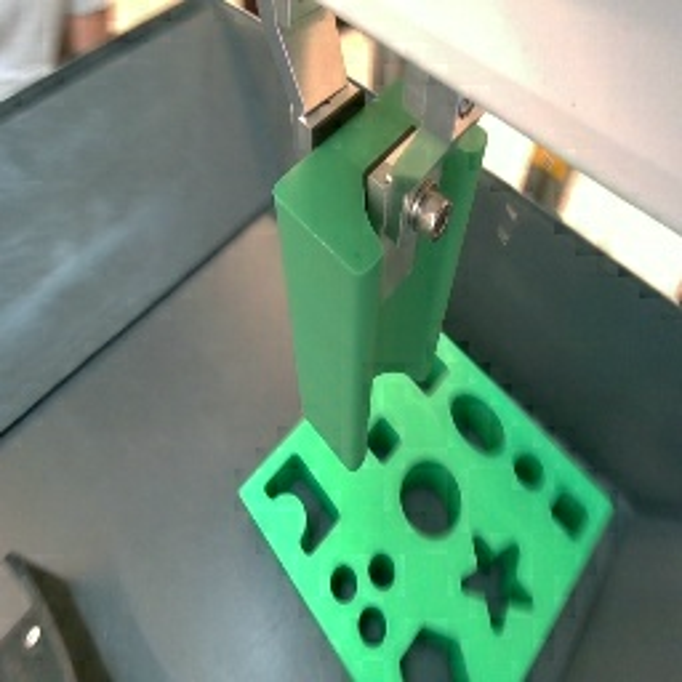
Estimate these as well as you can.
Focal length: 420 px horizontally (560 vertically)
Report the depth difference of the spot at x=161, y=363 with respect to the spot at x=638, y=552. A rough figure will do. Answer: About 11 centimetres
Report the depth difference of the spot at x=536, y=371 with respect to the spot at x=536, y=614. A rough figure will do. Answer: About 10 centimetres
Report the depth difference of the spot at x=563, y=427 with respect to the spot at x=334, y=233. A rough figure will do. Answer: About 31 centimetres
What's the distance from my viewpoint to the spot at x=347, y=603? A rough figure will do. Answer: About 32 centimetres
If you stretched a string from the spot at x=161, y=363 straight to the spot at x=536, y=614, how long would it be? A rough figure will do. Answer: About 42 centimetres
